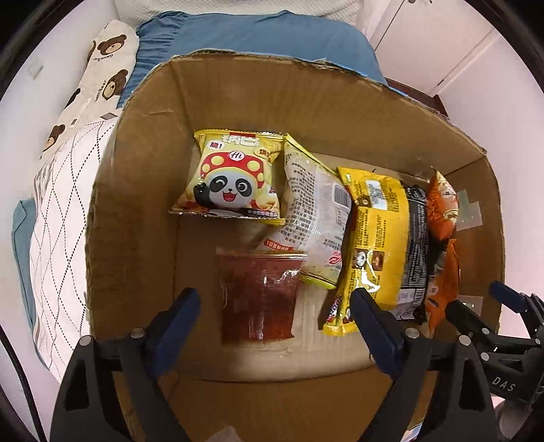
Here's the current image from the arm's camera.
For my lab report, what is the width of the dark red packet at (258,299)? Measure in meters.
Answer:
Around 0.054 meters.
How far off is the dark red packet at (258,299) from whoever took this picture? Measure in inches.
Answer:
Around 5.7 inches.
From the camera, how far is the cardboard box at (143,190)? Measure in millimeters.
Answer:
Around 107 millimeters.
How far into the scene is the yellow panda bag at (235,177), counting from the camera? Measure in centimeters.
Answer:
Around 13.7 centimeters.
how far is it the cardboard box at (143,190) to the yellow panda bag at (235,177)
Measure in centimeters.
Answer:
Around 6.2 centimeters.
